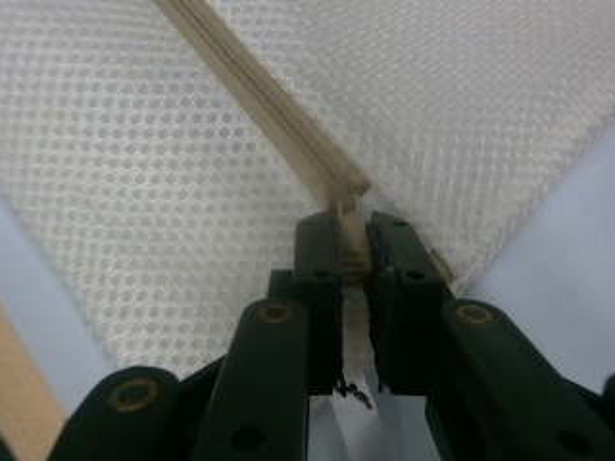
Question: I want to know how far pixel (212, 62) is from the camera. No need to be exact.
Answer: 13 cm

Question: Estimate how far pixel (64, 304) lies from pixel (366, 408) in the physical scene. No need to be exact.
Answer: 8 cm

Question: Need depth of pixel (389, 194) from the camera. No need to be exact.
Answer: 12 cm

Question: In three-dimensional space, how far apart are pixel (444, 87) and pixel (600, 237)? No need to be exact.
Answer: 7 cm

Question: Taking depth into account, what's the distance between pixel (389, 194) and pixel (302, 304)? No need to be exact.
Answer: 5 cm

